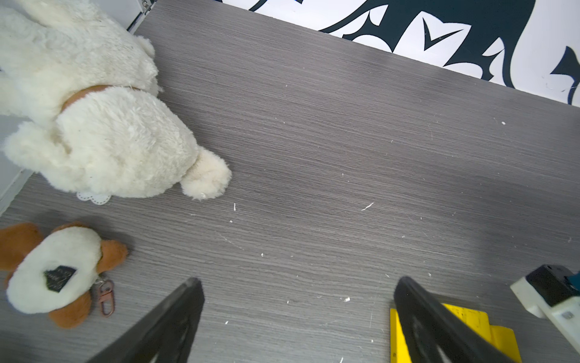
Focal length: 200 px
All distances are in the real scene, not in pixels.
- line length point (136, 204) to point (425, 150): 447 mm
- distance from camera to point (136, 204): 253 mm
- point (350, 321) z-depth: 238 mm
- point-to-point distance point (111, 206)–point (262, 302): 215 mm
